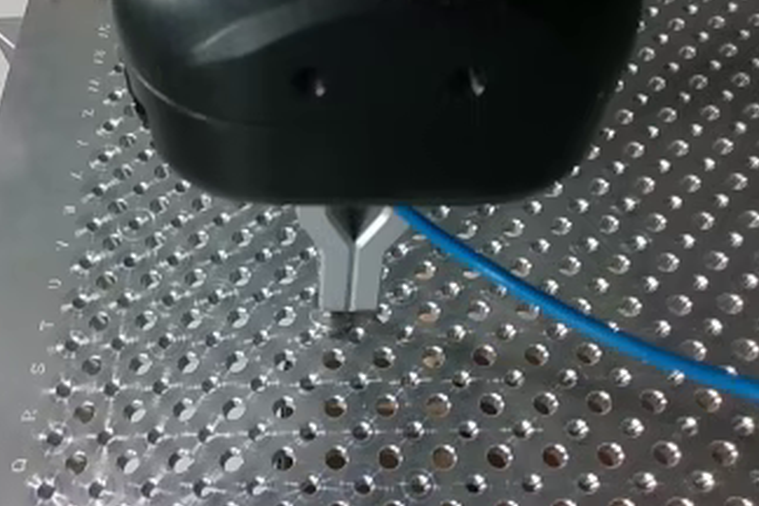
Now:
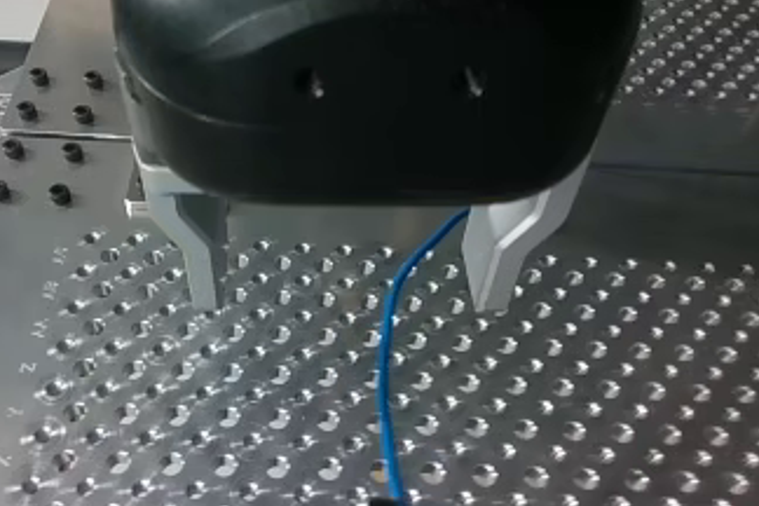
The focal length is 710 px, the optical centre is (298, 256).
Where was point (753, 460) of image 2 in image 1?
[700, 128]
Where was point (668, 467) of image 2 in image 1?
[621, 139]
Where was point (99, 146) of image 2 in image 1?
out of view
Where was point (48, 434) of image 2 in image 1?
[109, 156]
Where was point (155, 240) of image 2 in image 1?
hidden
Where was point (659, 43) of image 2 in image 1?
out of view
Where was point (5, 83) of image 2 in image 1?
out of view
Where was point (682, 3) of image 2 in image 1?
out of view
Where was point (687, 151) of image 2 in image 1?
out of view
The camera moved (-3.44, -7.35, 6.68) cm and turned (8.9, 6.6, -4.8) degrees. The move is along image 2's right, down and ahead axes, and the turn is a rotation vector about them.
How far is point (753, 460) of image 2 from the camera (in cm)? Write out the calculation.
Same point in image 1: (700, 128)
Lens distortion: small
With the camera's turn undone = (700, 128) rotated by (-8.9, -6.6, 4.8) degrees = (598, 272)
Shift in y = 272 - 460 = -188 px
Pixels from centre = 272 - 256 = 16 px
Depth = (focal length · move down - pixels from centre · move ahead) / shift = (710 · (-7.35) - 16 · 6.68) / (-188) = (-5218.5 - 106.88) / (-188) = -5325.38 / (-188) = 28.3 cm
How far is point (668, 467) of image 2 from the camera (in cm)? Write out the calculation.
Same point in image 1: (621, 139)
Lens distortion: small
With the camera's turn undone = (621, 139) rotated by (-8.9, -6.6, 4.8) degrees = (528, 276)
Shift in y = 276 - 467 = -191 px
Pixels from centre = 276 - 256 = 20 px
Depth = (focal length · move down - pixels from centre · move ahead) / shift = (710 · (-7.35) - 20 · 6.68) / (-191) = (-5218.5 - 133.6) / (-191) = -5352.1 / (-191) = 28.0 cm
